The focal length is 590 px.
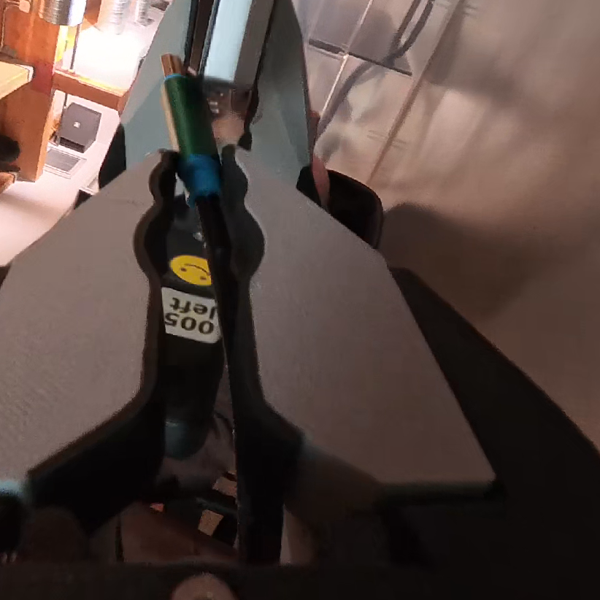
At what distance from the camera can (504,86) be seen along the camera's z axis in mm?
253

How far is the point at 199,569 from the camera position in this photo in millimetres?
58

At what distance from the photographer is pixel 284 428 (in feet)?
0.24

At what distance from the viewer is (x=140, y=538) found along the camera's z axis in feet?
1.65

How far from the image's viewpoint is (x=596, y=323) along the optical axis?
157 millimetres

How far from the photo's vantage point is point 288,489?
0.08m

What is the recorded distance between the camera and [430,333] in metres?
0.09

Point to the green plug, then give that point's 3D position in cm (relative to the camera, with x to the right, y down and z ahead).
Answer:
(187, 114), at (-2.8, -4.6, 13.4)

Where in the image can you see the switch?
[233,8]

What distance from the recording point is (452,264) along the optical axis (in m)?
0.25
